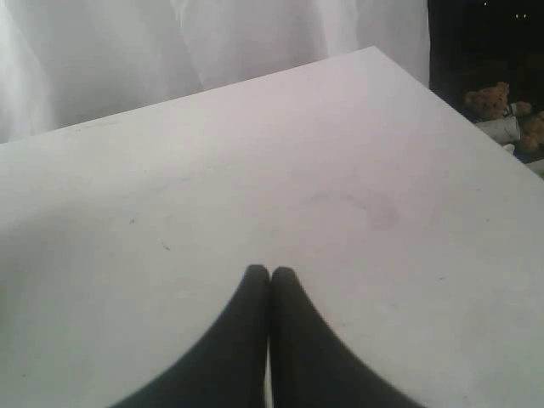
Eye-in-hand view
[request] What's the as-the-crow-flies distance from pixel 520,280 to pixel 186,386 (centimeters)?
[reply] 29.9 centimeters
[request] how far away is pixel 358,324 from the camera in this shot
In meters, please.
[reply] 0.293 meters
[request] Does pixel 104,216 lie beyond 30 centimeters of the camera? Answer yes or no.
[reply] Yes
